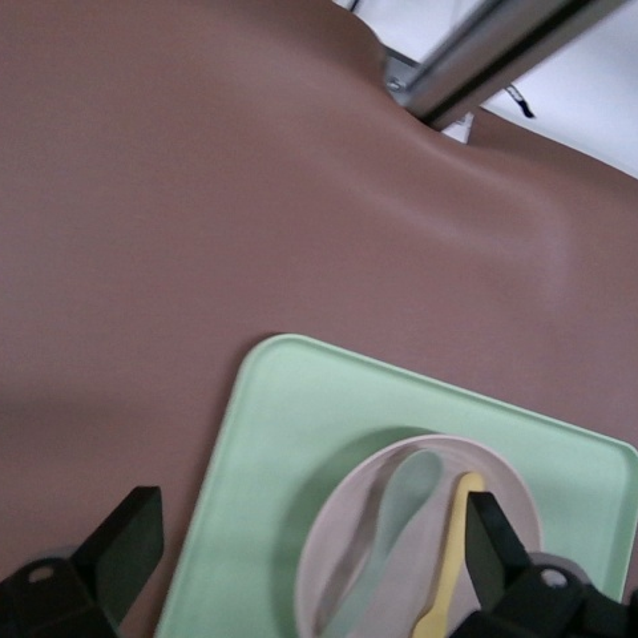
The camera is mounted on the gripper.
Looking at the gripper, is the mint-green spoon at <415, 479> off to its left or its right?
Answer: right
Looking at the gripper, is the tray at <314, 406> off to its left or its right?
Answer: left
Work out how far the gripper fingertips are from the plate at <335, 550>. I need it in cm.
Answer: about 20 centimeters
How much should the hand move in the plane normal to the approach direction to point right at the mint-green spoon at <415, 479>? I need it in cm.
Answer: right: 6 centimeters; down: 6 centimeters
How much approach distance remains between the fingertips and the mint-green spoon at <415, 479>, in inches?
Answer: about 8 inches
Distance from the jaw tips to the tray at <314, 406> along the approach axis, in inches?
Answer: about 8 inches
